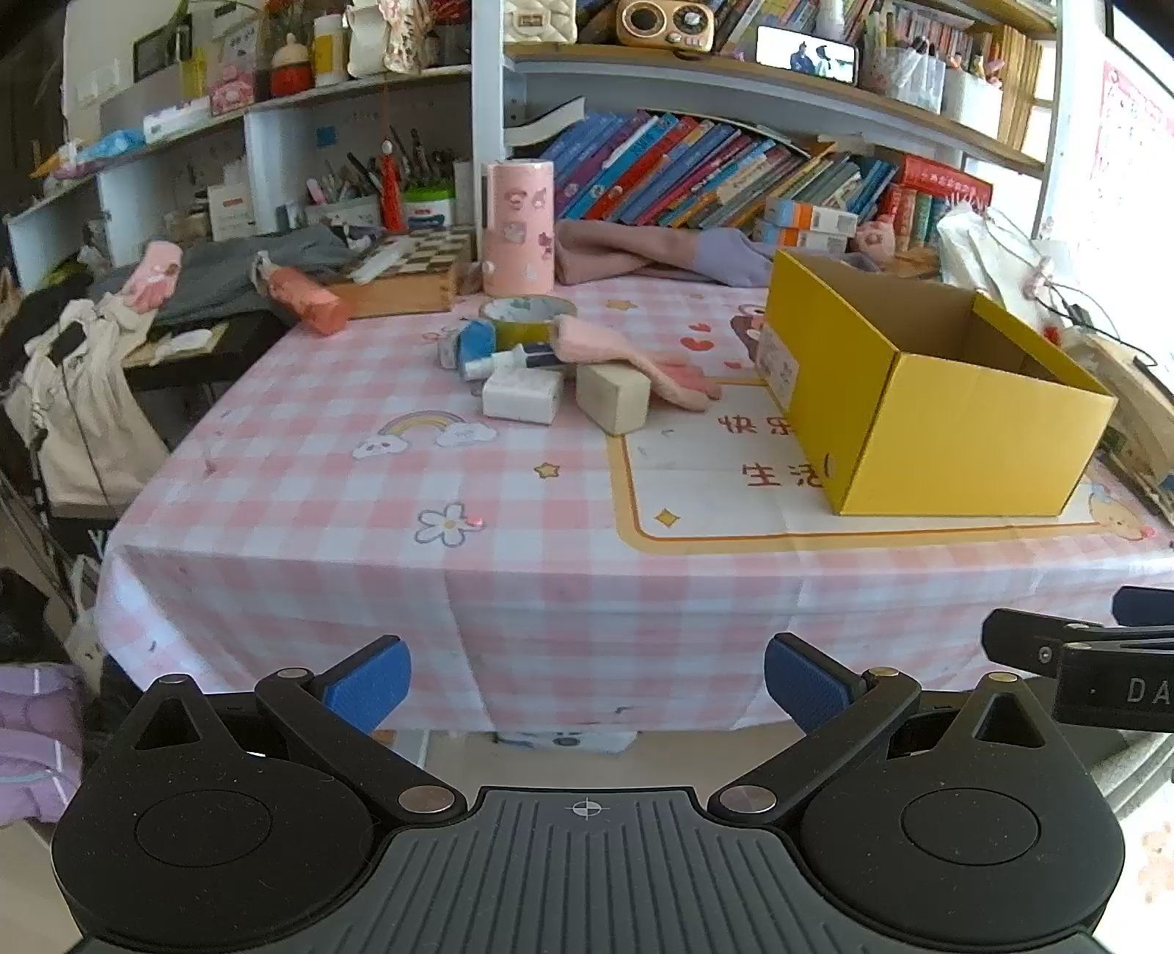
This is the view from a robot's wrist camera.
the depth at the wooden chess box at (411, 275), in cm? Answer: 54.3
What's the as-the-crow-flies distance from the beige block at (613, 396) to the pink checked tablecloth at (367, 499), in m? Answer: 0.176
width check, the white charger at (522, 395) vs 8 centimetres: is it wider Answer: no
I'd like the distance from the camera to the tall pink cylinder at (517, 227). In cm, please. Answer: 54.5
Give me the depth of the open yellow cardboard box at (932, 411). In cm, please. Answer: 27.3
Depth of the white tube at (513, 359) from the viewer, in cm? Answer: 42.2
